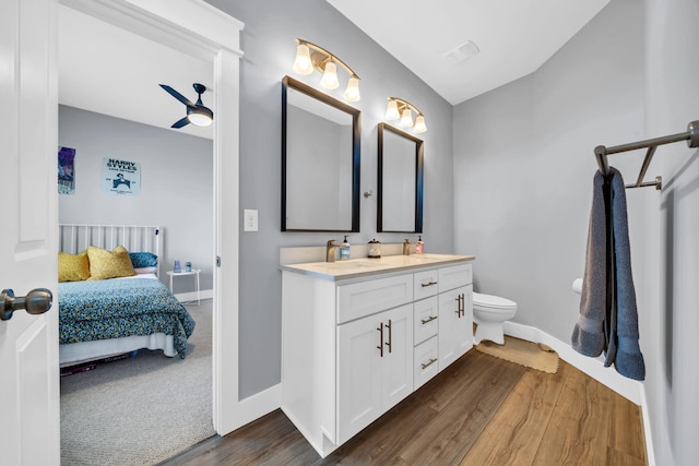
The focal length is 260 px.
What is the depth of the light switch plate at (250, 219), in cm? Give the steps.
Opposite edges: (250, 209), (250, 232)
True span ≈ 12.3 cm
Span in the image = 232 - 209 = 23 px
Distance from the camera = focal length * true span / span in the image = 260 * 12.3 / 23 = 139.0 cm
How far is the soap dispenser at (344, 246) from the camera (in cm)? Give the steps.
Opposite edges: (344, 235), (344, 260)
True span ≈ 16.9 cm
Span in the image = 260 - 235 = 25 px
Distance from the camera = focal length * true span / span in the image = 260 * 16.9 / 25 = 175.8 cm
